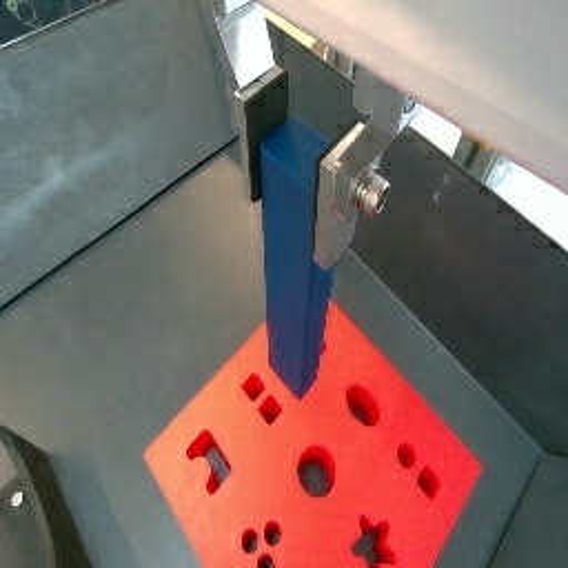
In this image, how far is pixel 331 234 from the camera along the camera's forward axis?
0.410 ft

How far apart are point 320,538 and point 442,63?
11.94 inches

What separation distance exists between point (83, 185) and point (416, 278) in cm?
45.9

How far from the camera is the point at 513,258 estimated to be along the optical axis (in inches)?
13.47

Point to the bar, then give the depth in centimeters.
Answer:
[296, 291], 16.8 centimeters

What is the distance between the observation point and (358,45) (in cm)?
7.7

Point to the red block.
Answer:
(267,455)

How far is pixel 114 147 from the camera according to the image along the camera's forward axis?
1.638 ft

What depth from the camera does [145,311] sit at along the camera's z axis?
445 mm

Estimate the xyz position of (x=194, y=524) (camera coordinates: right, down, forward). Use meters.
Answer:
(-0.073, 0.158, 0.300)

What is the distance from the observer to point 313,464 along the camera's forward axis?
362 mm

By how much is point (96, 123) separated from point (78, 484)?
14.06 inches

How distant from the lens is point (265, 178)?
0.465 feet

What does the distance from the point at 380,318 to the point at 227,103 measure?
1.186 feet

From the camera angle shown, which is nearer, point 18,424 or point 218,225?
point 18,424

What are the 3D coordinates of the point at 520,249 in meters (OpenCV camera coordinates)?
(0.238, -0.025, 0.336)

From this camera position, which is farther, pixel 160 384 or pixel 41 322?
pixel 41 322

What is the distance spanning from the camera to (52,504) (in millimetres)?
319

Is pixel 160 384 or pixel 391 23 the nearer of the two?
pixel 391 23
